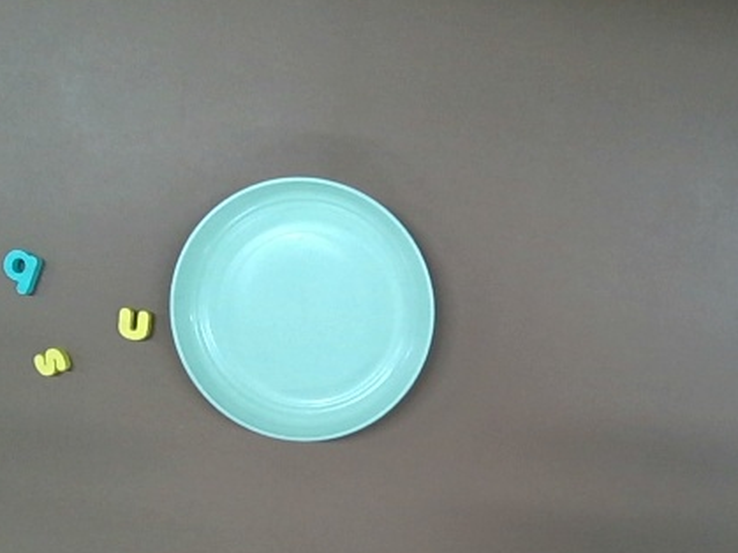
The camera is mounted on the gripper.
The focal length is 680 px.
In the real world, how wide is the blue plate at <302, 287>, in mm?
198mm
What's the camera's distance to the blue plate at <302, 287>, in mm?
529mm
